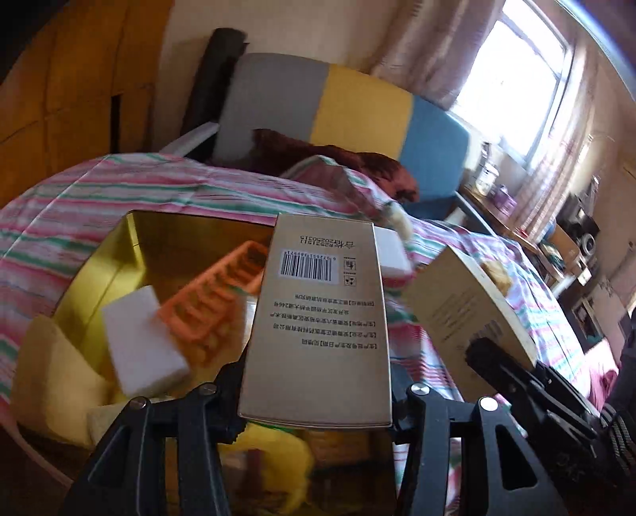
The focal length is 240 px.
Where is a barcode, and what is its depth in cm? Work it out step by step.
Location: (309, 266)
Edge pixels: (281, 262), (337, 270)
Size in pixels = sqrt((337 - 281)^2 + (270 - 262)^2) = 57 px
Real size: about 2.3 cm
Distance from the camera = focal length * real size / size in pixels = 240 * 2.3 / 57 = 9.7 cm
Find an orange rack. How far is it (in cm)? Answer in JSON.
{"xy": [215, 302], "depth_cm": 21.9}
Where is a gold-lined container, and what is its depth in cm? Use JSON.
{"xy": [171, 242], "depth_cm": 26.0}
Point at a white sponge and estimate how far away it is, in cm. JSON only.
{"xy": [139, 337], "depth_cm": 15.8}
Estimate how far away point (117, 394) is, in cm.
13.5
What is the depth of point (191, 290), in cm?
20.5
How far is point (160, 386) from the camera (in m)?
0.143
